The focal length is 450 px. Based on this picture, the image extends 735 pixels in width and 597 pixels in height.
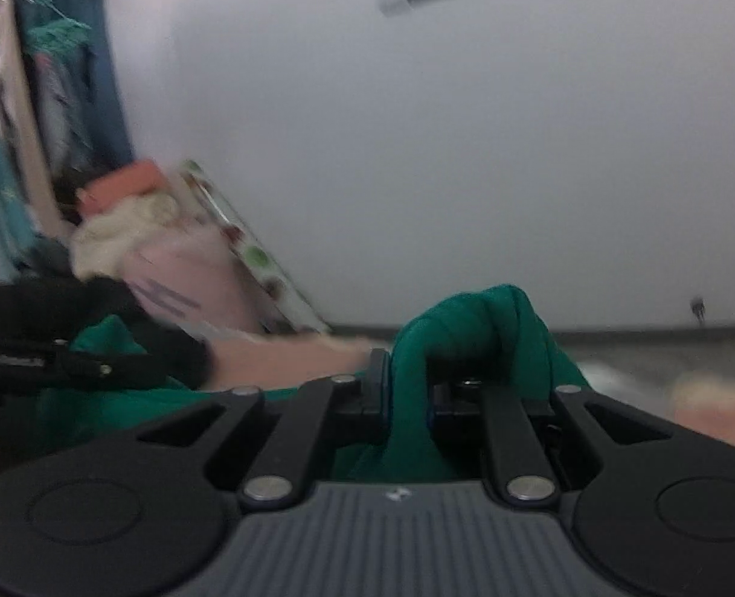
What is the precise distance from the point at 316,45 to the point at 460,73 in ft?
1.65

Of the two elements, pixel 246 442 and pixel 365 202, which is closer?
pixel 246 442

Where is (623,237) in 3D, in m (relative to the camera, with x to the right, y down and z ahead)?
(0.654, -0.147, 1.008)

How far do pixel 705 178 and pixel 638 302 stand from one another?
38.8cm

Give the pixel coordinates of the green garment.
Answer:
(473,338)

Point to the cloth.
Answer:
[113, 338]

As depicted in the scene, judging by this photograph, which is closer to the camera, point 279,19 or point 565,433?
point 565,433

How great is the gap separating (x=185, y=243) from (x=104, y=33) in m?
1.35

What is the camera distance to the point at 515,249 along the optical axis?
120.0 centimetres

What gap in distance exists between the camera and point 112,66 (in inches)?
70.91

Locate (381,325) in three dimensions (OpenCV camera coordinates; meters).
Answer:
(0.049, 0.095, 1.613)

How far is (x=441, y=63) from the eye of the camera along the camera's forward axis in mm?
1074

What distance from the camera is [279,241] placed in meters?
1.72

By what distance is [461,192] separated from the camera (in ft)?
4.00

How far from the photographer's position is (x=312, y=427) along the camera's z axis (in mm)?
78

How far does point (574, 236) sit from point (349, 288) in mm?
818

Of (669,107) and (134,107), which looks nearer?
(669,107)

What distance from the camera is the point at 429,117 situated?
3.827 feet

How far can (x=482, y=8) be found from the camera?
941 millimetres
